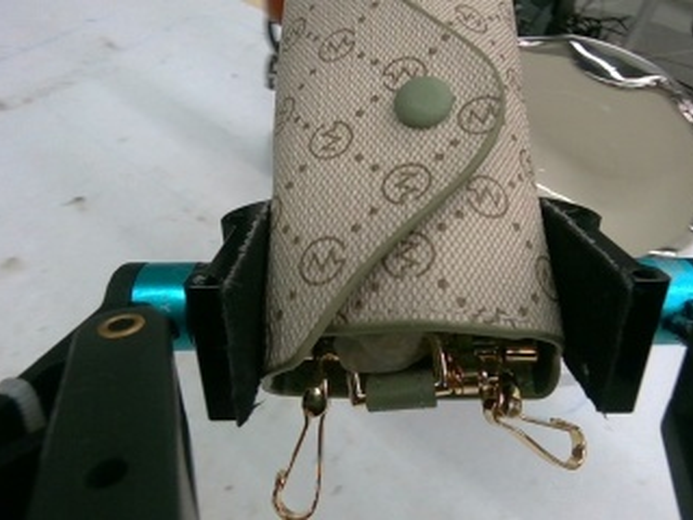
Is the round chrome-rimmed dish at (x=626, y=157) farther from the left or right edge of the photo? Answer: Left
A person stands in front of the camera, facing it. Which of their hands, right or left, is nearer to the round chrome-rimmed dish at (x=626, y=157)? Answer: Left
